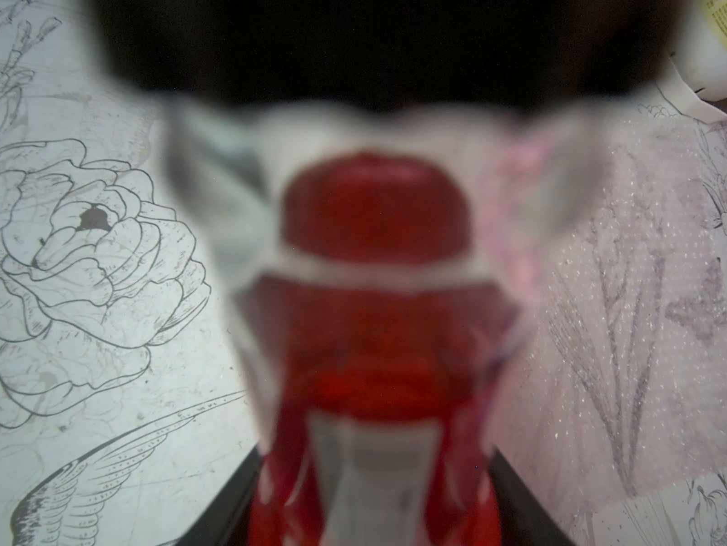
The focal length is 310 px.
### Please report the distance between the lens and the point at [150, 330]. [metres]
0.177

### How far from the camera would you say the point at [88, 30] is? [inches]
7.3

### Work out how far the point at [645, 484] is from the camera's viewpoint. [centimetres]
24.2

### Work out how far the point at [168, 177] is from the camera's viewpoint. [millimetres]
186

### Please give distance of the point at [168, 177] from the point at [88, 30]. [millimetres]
94

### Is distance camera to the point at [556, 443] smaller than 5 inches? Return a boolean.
false

